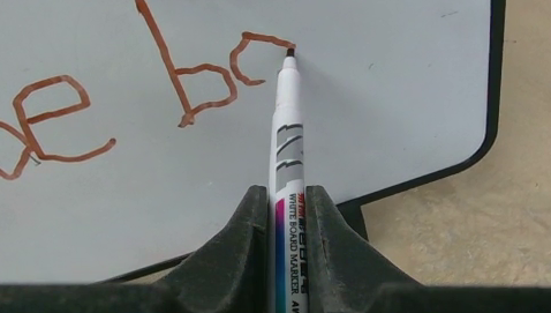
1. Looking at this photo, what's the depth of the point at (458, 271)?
~26.9 cm
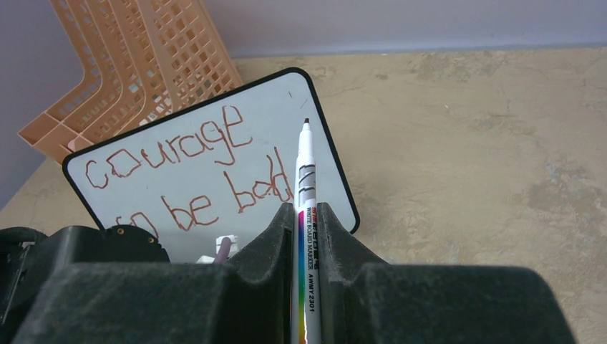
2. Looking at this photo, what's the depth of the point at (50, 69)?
~70.5 cm
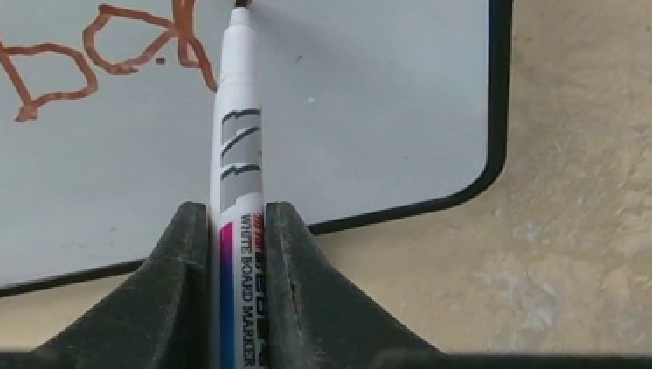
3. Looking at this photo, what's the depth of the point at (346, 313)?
~9.2 cm
